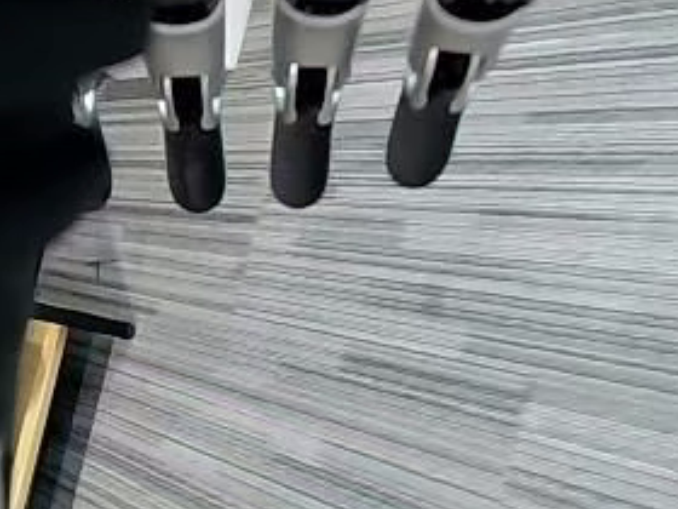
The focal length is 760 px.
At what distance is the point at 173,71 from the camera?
14.1 cm

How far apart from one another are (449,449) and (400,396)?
0.066m

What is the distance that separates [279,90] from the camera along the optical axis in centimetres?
15.3

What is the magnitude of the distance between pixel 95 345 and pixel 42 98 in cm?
97.1

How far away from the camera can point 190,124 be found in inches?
6.30

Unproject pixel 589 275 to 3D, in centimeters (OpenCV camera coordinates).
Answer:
(19.0, 2.0, 66.8)

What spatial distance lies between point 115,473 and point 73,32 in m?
0.920

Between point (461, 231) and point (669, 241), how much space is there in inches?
6.31

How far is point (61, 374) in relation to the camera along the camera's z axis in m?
0.996

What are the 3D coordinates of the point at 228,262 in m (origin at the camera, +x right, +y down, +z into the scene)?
(-0.126, 0.008, 0.882)

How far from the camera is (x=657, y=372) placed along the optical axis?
2.046 ft

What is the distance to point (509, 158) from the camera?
28.73 inches

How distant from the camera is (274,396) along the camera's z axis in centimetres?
79.8

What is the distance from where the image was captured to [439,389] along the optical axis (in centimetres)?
70.3

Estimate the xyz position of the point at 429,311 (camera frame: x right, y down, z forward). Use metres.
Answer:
(0.079, 0.053, 0.730)

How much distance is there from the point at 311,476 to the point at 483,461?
17.1 centimetres

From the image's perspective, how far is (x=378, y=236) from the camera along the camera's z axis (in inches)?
30.72

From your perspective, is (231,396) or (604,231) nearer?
(604,231)

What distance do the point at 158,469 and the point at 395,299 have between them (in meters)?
0.351
